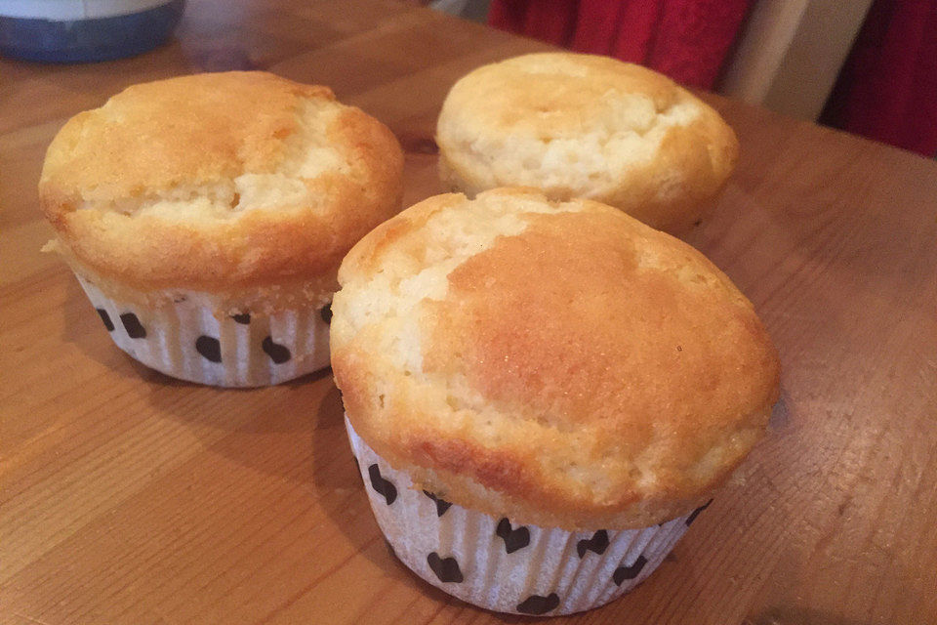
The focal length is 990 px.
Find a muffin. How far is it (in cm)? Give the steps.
Location: (542, 392)
Opposite edges: (335, 298), (725, 478)
Apparent size = √((725 − 335)² + (478 − 298)²) = 430 px
True size ≈ 7.3 cm
Depth = focal length × true size / apparent size = 990 × 7.3 / 430 = 16.8 cm
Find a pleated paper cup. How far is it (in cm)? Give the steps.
Location: (509, 550)
Opposite edges: (374, 515), (643, 579)
Apparent size = √((643 − 374)² + (579 − 515)²) = 277 px
True size ≈ 4.9 cm
Depth = focal length × true size / apparent size = 990 × 4.9 / 277 = 17.5 cm
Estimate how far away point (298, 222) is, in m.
0.20
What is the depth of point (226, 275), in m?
0.20
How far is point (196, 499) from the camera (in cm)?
19.7
